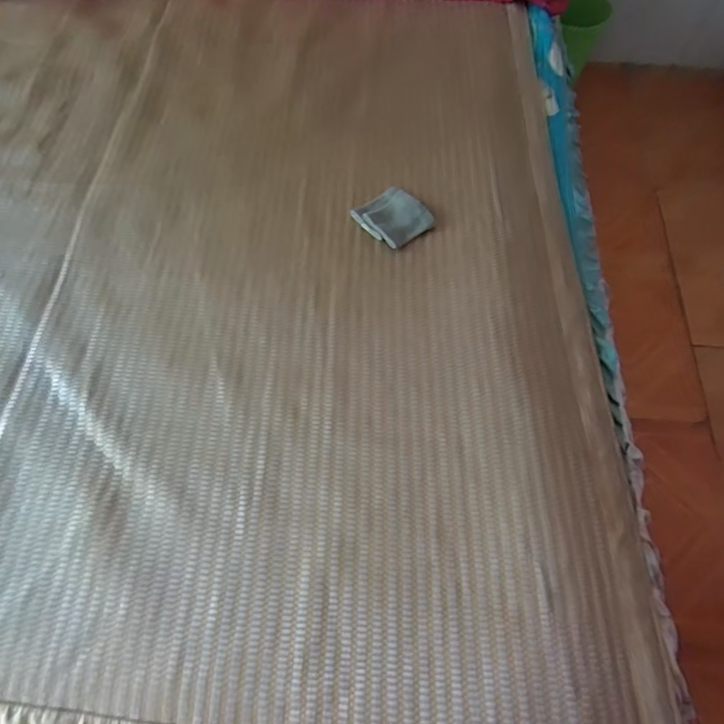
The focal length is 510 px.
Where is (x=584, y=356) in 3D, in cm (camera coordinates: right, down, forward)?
(35.7, -0.9, 82.7)

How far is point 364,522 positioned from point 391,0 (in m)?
1.206

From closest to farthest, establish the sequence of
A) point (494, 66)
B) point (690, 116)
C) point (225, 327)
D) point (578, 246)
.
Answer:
1. point (225, 327)
2. point (578, 246)
3. point (494, 66)
4. point (690, 116)

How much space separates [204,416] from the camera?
2.541ft

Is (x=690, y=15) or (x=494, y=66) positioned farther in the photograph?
(x=690, y=15)

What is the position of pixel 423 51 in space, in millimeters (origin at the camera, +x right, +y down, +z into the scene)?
(139, -703, 1164)

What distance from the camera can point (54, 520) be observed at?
0.695 metres

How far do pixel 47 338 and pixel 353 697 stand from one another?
702 millimetres

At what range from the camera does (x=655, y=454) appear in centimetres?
117.6

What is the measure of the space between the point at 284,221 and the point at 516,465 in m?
0.589

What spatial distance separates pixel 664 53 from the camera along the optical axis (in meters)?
1.723

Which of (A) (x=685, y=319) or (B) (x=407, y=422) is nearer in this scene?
(B) (x=407, y=422)

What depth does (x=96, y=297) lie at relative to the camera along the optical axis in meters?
0.875

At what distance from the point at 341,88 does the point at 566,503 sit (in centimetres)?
94.8

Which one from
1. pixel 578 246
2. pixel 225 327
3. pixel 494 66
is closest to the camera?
pixel 225 327

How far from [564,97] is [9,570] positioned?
4.286 feet

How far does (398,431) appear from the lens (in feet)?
2.483

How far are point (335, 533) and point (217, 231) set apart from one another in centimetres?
57.9

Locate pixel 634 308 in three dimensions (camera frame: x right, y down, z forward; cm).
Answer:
(75.2, -14.7, 142.0)

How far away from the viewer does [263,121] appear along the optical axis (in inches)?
42.34

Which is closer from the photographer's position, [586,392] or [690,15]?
[586,392]

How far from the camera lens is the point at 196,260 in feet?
2.994

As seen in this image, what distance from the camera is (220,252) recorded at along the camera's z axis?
0.917 m
